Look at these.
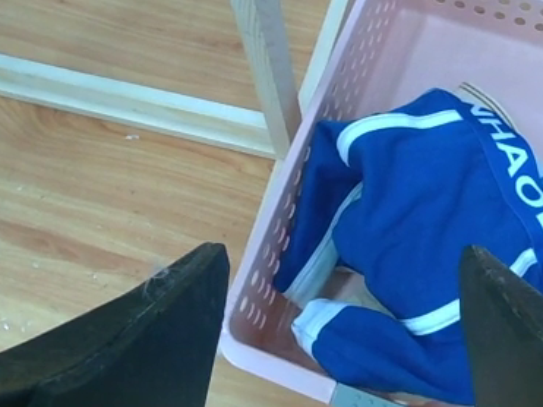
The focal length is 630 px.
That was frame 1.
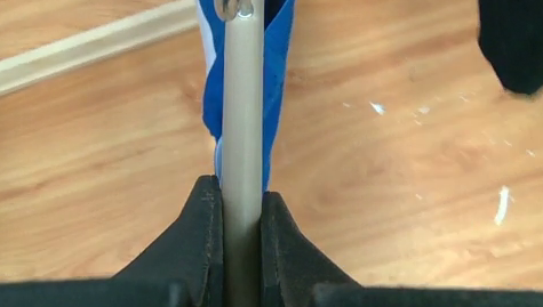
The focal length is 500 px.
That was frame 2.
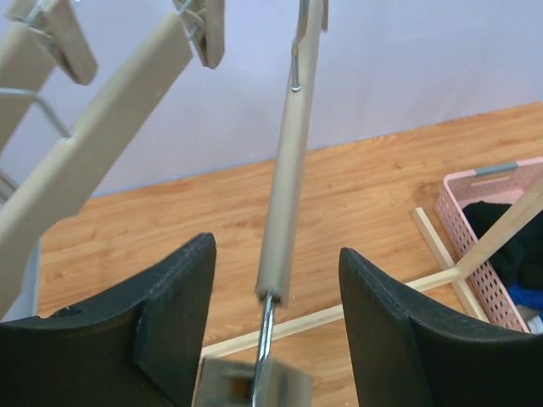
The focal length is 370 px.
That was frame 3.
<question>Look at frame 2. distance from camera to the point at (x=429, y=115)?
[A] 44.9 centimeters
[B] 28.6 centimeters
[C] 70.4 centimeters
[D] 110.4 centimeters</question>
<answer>A</answer>
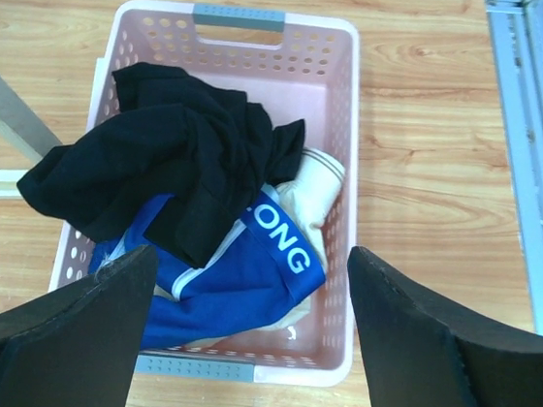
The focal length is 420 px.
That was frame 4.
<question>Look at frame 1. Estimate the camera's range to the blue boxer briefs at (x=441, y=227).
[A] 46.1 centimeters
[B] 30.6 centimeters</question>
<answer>B</answer>
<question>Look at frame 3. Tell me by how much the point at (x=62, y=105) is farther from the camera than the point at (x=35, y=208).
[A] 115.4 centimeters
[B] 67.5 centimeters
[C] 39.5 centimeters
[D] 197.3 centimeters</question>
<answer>C</answer>
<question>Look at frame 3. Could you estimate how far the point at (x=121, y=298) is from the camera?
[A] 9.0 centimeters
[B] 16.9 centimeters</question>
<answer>A</answer>
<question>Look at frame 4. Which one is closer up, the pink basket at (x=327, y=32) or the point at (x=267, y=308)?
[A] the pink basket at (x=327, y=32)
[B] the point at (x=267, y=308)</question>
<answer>B</answer>
